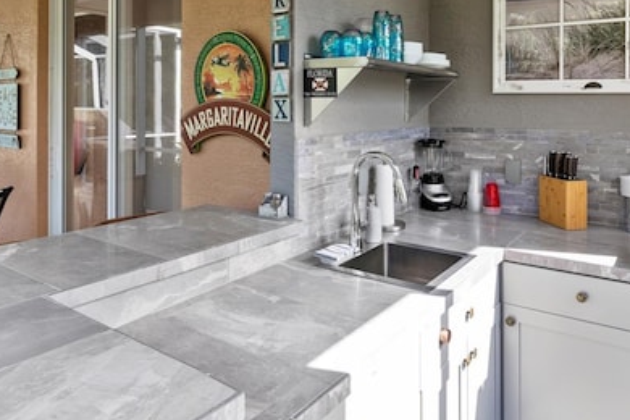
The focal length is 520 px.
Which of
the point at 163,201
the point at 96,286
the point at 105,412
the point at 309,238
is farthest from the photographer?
the point at 163,201

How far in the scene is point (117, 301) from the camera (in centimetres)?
136

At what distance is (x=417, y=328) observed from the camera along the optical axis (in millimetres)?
1462

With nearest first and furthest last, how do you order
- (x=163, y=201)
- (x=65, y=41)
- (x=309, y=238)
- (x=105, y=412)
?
(x=105, y=412)
(x=309, y=238)
(x=163, y=201)
(x=65, y=41)

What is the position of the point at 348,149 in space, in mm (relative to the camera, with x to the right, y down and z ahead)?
(147, -268, 2248)

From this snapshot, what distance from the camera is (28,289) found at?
123cm

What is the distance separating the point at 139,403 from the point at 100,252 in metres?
0.93

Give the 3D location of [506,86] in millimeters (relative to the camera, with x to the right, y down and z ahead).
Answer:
(990, -640, 2599)

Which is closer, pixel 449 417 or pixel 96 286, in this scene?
pixel 96 286

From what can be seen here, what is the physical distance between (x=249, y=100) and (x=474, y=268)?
112 centimetres

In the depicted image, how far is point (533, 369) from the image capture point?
2.02 meters

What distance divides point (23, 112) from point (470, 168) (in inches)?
120

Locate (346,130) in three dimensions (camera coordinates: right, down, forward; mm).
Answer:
(139, -351, 2236)

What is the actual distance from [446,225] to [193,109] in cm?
131

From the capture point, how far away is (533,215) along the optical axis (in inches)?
102

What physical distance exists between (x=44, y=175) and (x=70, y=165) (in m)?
0.20

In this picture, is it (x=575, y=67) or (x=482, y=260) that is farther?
(x=575, y=67)

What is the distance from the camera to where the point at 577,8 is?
2356 mm

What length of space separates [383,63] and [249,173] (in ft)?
2.48

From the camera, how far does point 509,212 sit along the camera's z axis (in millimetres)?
2674

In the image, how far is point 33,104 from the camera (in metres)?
3.58

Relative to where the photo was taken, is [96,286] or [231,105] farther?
[231,105]

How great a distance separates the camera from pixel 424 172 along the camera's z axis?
2.86 m
